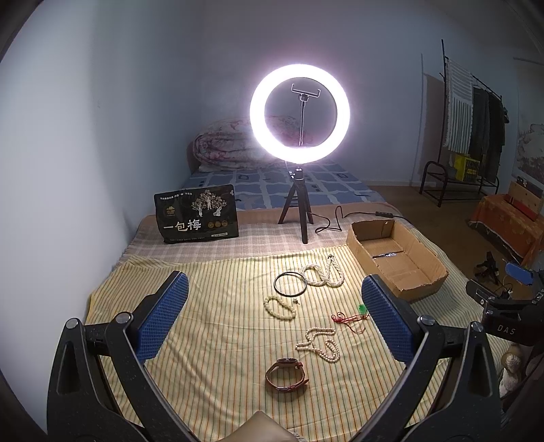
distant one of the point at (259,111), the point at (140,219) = the point at (140,219)
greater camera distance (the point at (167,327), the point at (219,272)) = the point at (219,272)
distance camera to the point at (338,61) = 139.5 centimetres
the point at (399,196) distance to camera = 174.7 centimetres
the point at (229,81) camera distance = 140.0 centimetres
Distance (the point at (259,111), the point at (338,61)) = 156.1 centimetres
